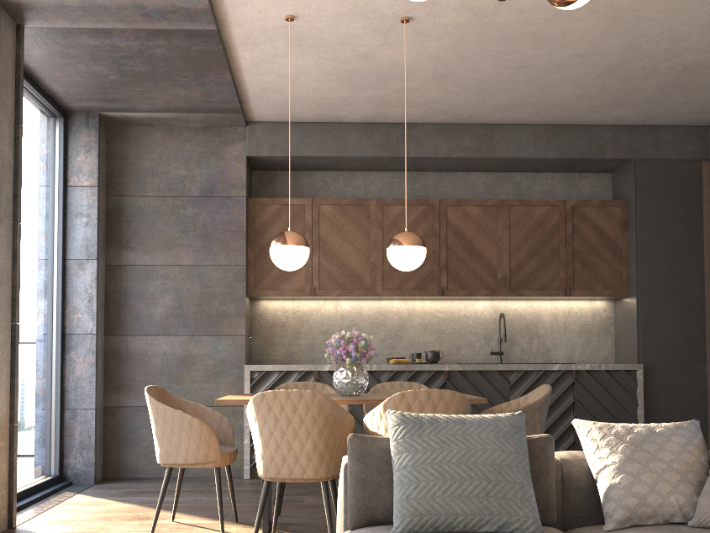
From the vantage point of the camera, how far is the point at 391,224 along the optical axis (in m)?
6.63

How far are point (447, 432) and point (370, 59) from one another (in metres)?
3.32

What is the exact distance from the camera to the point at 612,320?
6.96m

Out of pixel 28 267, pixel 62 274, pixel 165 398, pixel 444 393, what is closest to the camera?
pixel 444 393

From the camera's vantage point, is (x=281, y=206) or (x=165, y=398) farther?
(x=281, y=206)

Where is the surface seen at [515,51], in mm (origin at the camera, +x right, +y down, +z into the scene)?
(1080, -1437, 5161)

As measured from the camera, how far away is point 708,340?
647 centimetres

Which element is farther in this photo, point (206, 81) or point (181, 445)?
point (206, 81)

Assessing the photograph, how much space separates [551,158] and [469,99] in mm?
1077

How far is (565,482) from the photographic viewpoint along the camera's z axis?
9.29 ft

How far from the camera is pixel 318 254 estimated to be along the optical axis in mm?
6557

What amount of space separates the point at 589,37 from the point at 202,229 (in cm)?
337

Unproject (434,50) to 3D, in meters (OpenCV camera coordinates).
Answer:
(0.53, -1.44, 5.13)

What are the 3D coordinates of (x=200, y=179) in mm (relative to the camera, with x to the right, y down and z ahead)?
(-1329, -742, 6452)

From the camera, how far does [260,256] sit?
653 centimetres

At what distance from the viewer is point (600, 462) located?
2.75 m

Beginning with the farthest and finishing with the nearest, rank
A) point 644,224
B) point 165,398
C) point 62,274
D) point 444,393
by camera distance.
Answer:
point 644,224 → point 62,274 → point 165,398 → point 444,393

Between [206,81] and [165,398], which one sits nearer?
[165,398]

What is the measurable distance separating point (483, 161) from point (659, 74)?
64.8 inches

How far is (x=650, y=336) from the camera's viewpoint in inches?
254

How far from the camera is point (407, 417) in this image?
272 centimetres

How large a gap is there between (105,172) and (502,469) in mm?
4911

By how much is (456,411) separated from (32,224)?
11.6ft
